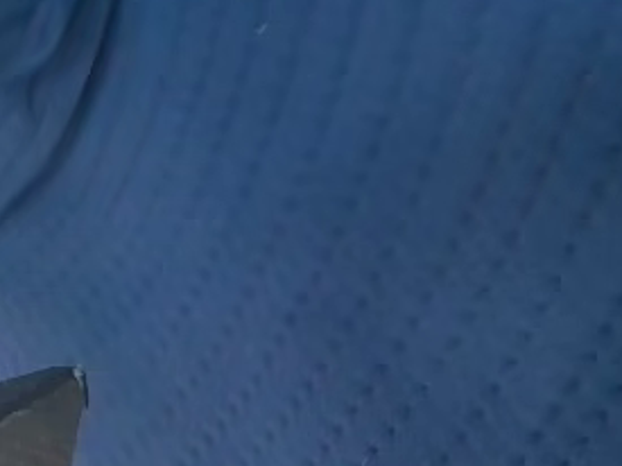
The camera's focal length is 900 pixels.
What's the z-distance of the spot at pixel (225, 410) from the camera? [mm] The depth is 134 mm.
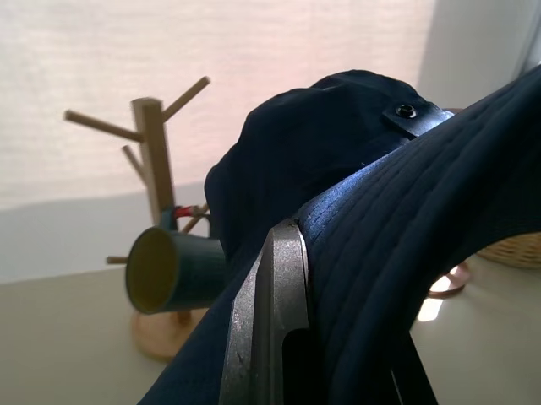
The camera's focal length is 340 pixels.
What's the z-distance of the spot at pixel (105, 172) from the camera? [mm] The depth is 544 mm.
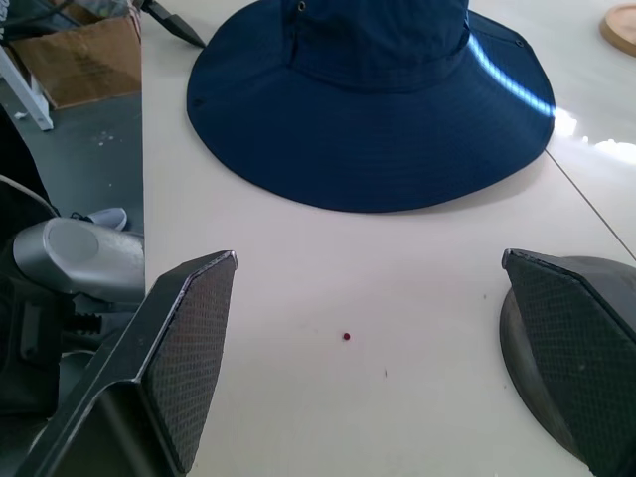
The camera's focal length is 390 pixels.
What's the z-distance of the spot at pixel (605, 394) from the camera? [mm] The depth is 64 mm.
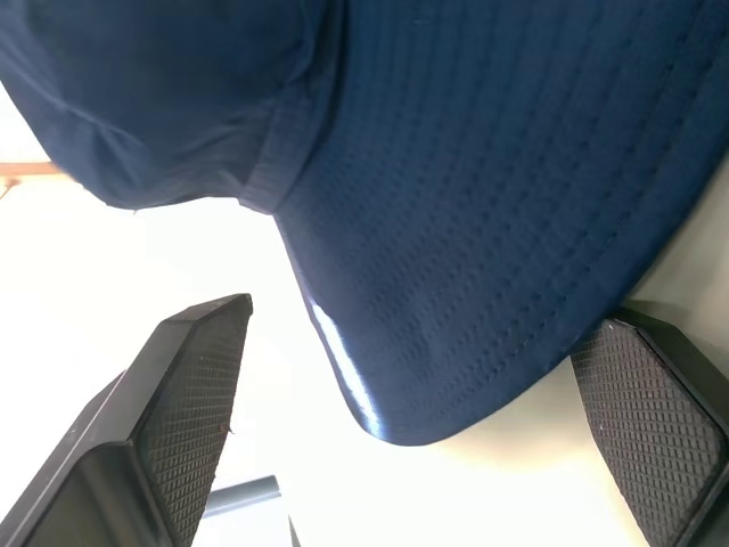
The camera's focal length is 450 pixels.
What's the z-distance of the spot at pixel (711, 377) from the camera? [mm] The depth is 65 mm.
